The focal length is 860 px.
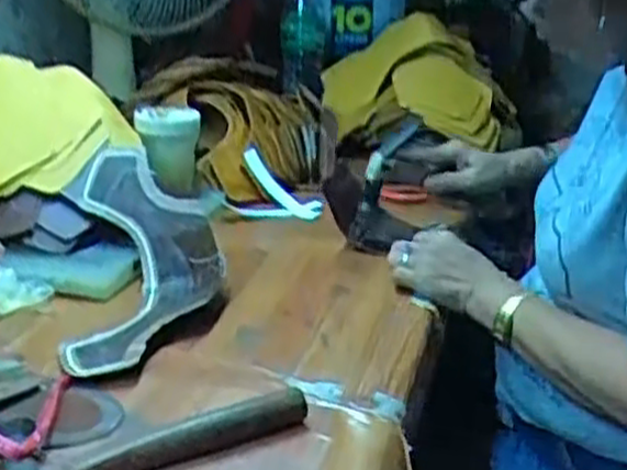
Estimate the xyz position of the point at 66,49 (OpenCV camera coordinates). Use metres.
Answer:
(-0.431, -0.323, 1.526)

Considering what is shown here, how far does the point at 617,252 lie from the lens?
72.0 cm

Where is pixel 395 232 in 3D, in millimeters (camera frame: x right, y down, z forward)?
(94, -3, 977)

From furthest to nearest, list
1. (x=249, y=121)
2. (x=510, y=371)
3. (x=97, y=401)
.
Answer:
(x=249, y=121), (x=510, y=371), (x=97, y=401)

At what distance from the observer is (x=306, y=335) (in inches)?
32.58

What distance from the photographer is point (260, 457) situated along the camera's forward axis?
60.3 centimetres

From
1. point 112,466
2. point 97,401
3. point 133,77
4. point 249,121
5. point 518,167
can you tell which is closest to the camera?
point 112,466

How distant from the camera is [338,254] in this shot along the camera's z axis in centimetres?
97.3

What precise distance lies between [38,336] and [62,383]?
128 mm

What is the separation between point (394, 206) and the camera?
1105 mm

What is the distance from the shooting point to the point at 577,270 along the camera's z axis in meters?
0.738

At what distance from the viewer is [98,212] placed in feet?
3.081

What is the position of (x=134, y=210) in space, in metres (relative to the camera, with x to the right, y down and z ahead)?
(-0.192, -0.027, 0.936)

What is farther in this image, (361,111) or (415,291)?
(361,111)

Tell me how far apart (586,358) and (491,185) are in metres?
0.292

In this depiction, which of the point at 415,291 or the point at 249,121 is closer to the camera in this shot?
the point at 415,291

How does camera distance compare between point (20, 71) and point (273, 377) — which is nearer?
point (273, 377)

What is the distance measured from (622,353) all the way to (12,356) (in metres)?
0.538

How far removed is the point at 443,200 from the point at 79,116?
1.411 feet

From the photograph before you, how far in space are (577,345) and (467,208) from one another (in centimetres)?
32.3

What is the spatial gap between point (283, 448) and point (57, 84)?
598 millimetres

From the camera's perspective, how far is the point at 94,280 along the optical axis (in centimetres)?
89.6

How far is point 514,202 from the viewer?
1.064m
